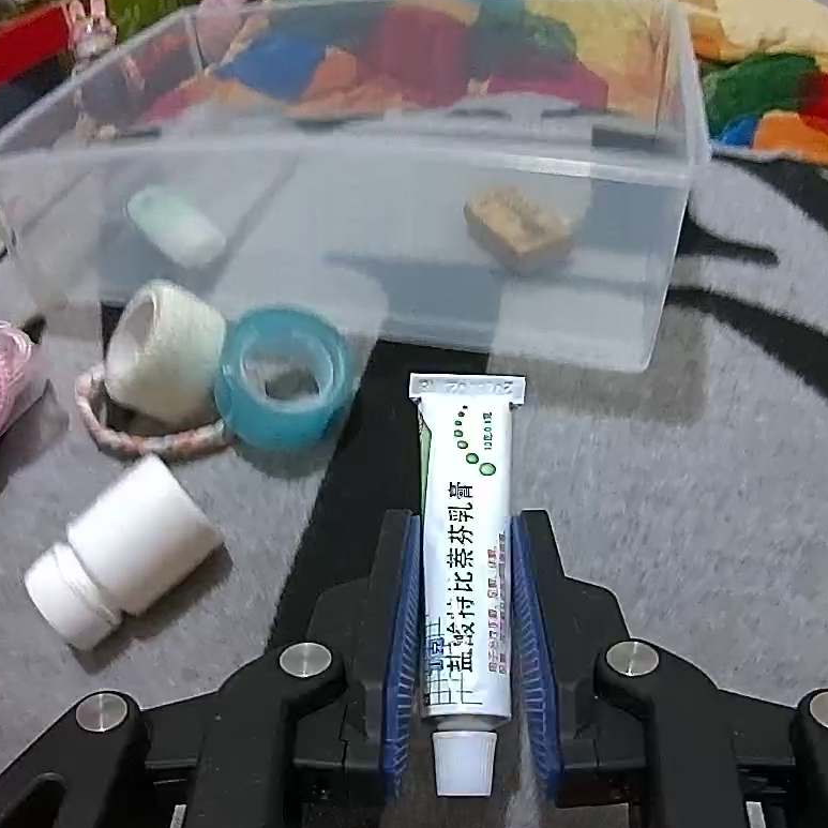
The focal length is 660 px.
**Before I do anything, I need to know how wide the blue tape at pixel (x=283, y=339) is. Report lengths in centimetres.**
Around 3.8 centimetres, I'd say.

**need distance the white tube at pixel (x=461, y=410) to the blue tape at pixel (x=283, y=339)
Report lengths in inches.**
Straight line: 2.9 inches.

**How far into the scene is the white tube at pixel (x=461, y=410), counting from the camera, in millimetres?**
Around 137 millimetres.

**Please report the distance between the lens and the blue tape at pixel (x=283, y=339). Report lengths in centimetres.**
Its depth is about 18.7 centimetres.

